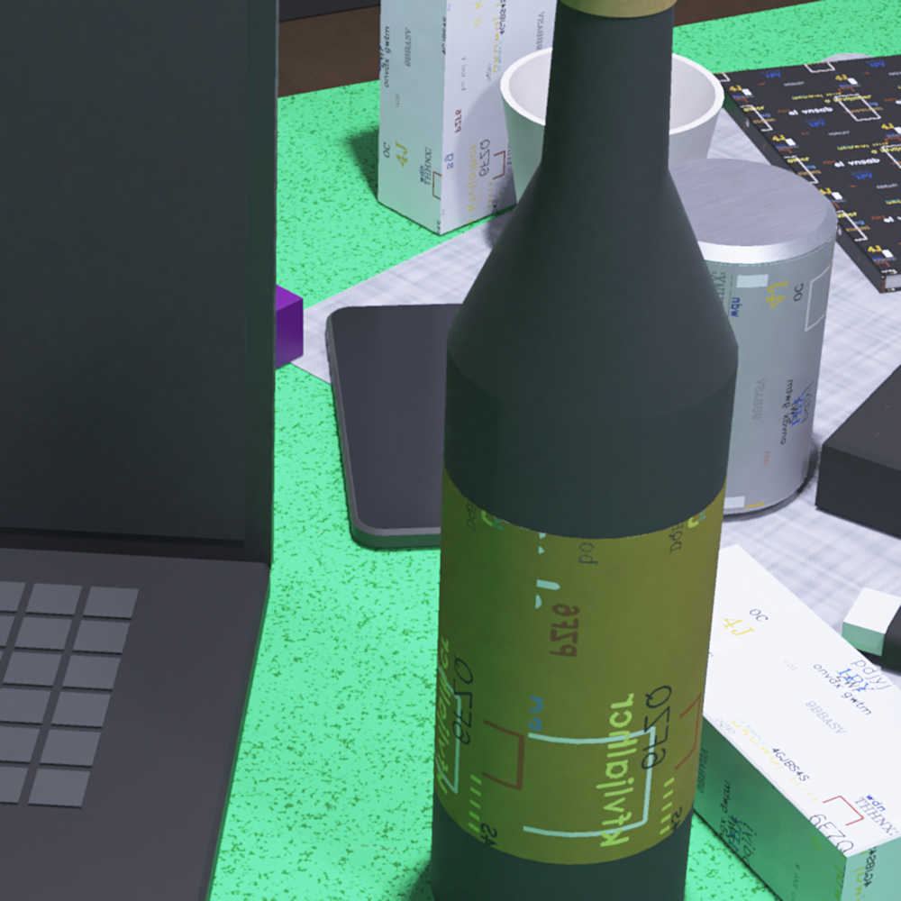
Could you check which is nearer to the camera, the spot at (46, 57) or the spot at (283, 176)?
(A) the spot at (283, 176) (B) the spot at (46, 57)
(B) the spot at (46, 57)
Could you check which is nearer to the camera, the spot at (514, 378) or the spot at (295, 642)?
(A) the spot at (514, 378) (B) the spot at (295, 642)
(A) the spot at (514, 378)
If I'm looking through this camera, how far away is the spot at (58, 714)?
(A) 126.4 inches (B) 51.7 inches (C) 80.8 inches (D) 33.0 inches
(D) 33.0 inches
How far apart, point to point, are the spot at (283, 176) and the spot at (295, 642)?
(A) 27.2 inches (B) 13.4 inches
(B) 13.4 inches
